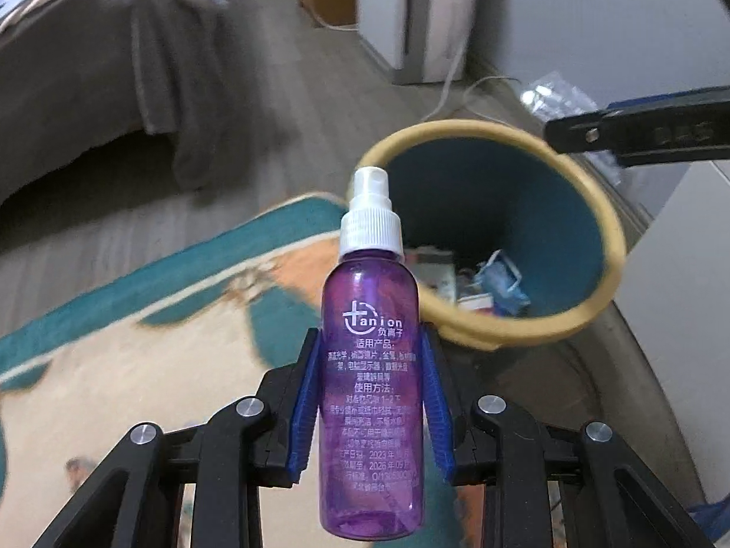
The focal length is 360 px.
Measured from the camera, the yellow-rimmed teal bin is 43.0 centimeters away.
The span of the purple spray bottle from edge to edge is 2.7 centimeters.
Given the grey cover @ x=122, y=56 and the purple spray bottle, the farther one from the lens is the grey cover.
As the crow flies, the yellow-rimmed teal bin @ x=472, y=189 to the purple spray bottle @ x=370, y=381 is 37.3 centimeters.
